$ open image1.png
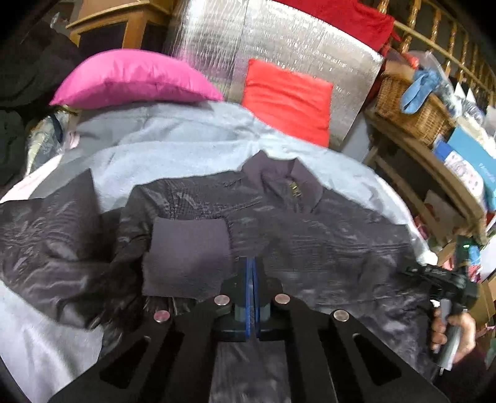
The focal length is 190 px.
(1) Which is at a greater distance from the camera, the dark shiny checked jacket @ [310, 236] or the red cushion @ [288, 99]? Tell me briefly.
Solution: The red cushion is more distant.
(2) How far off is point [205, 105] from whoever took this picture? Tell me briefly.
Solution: 44.1 centimetres or so.
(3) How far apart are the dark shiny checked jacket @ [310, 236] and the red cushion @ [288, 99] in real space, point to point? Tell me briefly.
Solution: Roughly 63.4 centimetres.
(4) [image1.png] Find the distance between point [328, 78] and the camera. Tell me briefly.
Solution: It's 68.6 centimetres away.
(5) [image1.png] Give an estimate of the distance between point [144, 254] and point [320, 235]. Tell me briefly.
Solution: roughly 23.6 centimetres
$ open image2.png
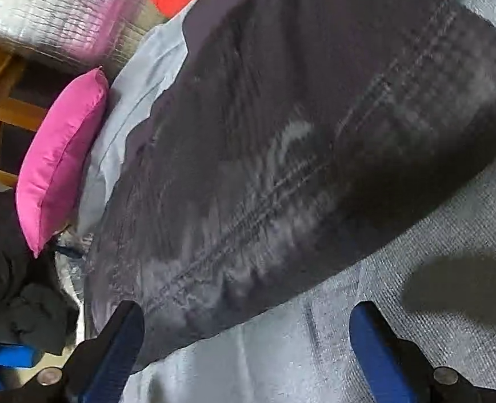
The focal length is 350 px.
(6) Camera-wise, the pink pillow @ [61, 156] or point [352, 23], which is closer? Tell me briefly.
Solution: Point [352, 23], by the look of it.
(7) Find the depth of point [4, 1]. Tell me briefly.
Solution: Close to 73.2 centimetres.
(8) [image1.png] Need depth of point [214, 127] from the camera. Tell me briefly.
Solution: I'd say 42.7 centimetres.
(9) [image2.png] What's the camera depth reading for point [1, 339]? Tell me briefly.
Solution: Depth: 65.8 centimetres.
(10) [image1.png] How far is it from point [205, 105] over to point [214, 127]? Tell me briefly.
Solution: The distance is about 8.6 centimetres.
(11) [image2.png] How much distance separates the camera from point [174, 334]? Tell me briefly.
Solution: 22.1 centimetres or so.
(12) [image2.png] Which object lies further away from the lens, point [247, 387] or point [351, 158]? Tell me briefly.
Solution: I think point [247, 387].
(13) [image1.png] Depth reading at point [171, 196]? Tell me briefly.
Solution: I'd estimate 24.0 centimetres.
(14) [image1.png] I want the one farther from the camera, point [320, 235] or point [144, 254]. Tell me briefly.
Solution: Point [320, 235] is further.
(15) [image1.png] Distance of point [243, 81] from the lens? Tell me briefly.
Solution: Roughly 72.9 centimetres.
